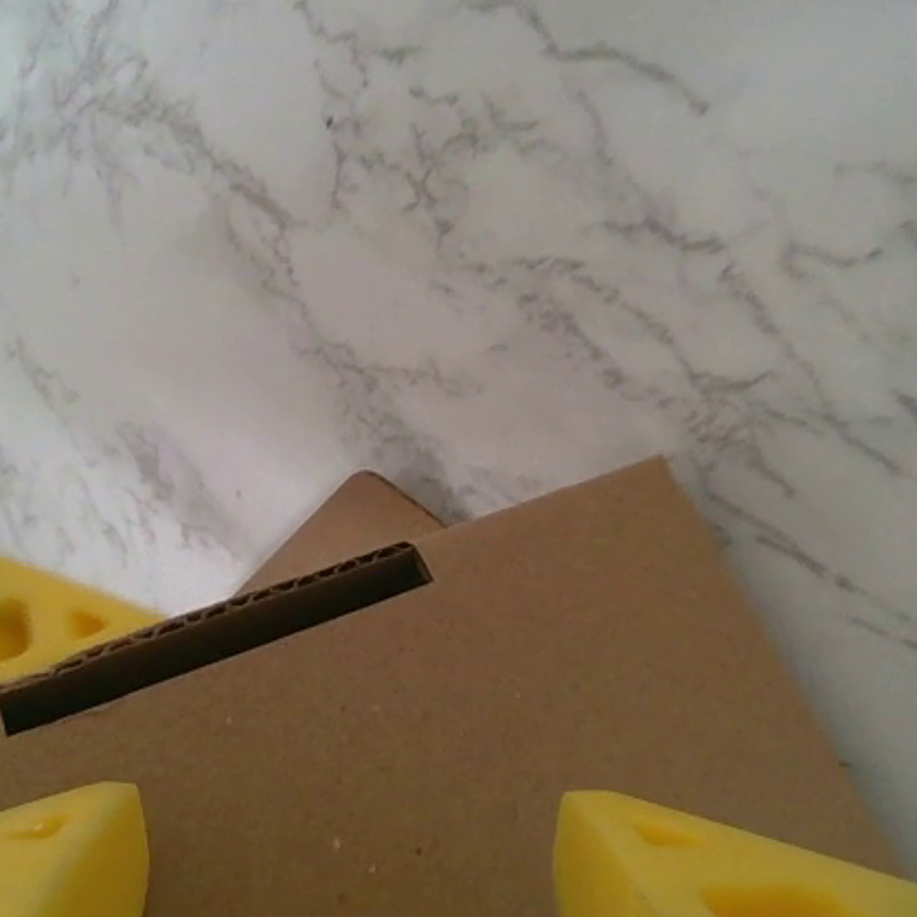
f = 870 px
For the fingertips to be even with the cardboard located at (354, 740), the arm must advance 0.018 meters.
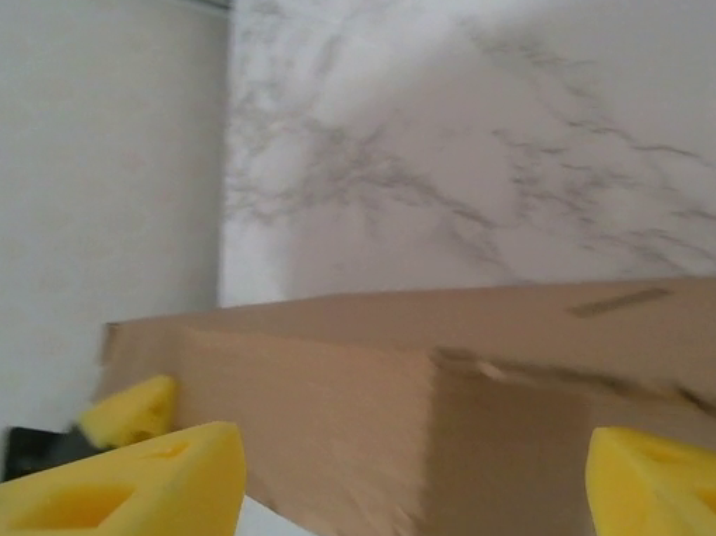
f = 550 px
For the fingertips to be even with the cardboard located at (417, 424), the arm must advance 0.019 meters.
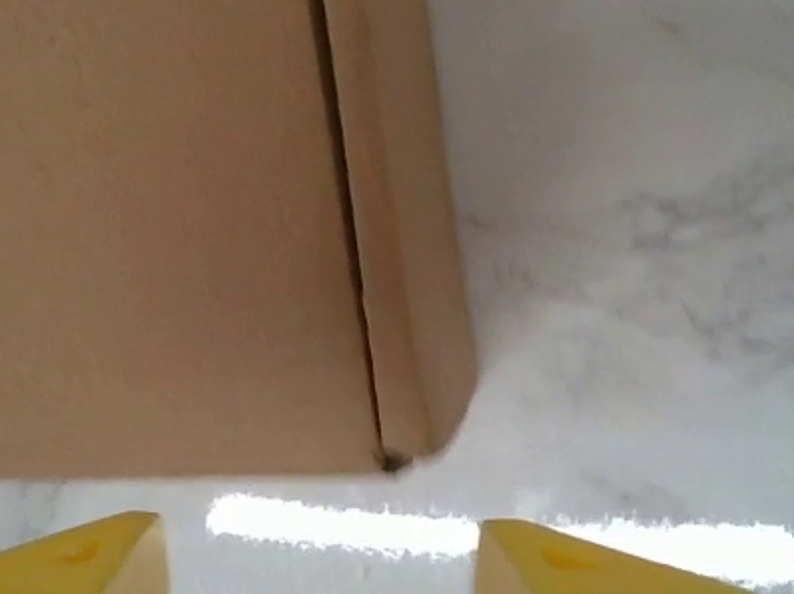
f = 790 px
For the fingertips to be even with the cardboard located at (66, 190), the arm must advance 0.071 meters.
